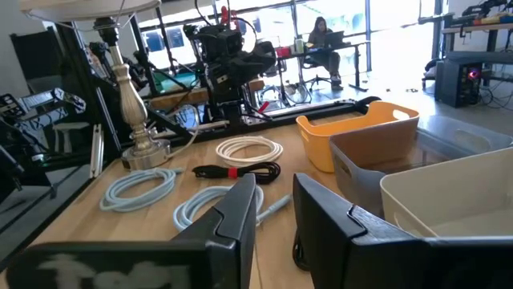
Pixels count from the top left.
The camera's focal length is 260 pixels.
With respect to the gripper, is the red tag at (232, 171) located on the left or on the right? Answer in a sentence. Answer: Relative to the gripper, the red tag at (232, 171) is on the left.
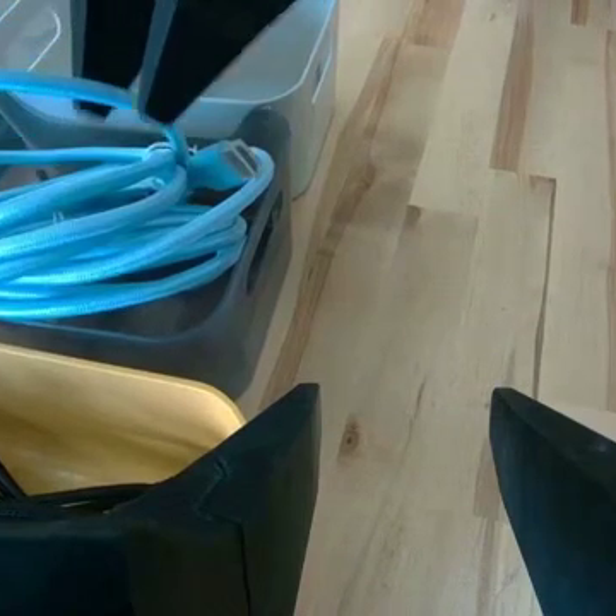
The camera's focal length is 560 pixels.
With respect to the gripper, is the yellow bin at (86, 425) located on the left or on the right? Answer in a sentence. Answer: Relative to the gripper, the yellow bin at (86, 425) is on the left.
